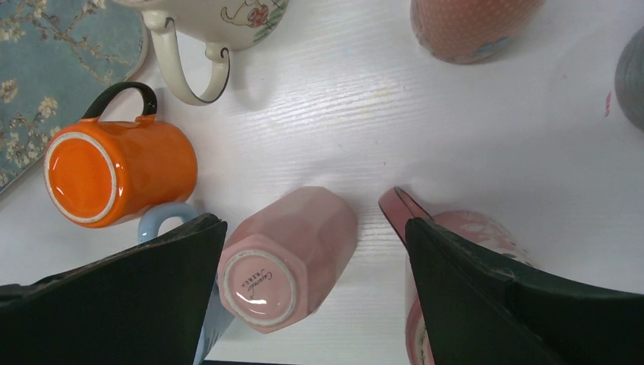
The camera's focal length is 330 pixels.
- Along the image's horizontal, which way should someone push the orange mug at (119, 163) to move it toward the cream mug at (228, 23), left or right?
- right
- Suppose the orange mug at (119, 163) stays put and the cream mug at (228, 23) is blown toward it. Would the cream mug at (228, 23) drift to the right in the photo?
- no
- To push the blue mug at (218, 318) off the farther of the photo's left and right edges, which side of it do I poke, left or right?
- left
